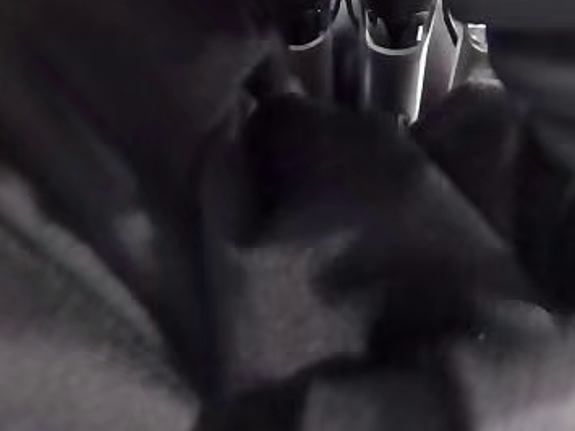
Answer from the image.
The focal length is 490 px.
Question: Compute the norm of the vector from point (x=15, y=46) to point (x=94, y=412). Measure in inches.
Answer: Best guess: 2 in.

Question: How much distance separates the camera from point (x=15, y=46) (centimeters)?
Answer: About 8 cm.

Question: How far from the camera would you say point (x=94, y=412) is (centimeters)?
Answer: It's roughly 7 cm from the lens.

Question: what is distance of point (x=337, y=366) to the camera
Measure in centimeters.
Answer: Somewhere near 7 cm.

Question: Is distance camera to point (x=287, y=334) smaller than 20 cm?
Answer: yes

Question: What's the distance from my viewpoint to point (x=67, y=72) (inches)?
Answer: It's 3 in away.

